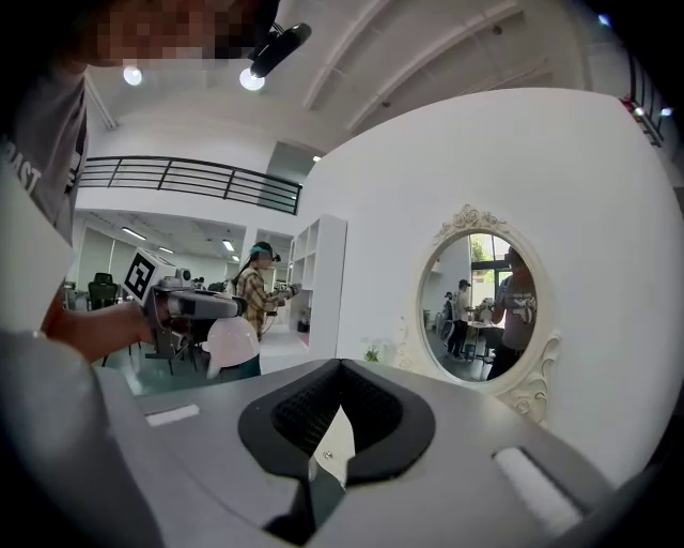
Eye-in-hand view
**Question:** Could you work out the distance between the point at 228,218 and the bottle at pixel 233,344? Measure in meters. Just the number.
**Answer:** 3.6

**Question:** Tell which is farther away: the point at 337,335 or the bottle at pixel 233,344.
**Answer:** point at 337,335

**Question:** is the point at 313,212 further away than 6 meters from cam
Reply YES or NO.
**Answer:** NO

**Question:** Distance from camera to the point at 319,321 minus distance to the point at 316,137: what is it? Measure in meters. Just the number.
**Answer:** -2.5

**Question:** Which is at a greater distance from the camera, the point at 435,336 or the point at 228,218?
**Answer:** point at 228,218

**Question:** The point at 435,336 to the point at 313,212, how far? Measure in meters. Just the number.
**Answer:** 2.4

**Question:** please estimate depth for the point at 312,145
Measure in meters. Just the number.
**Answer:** 3.8

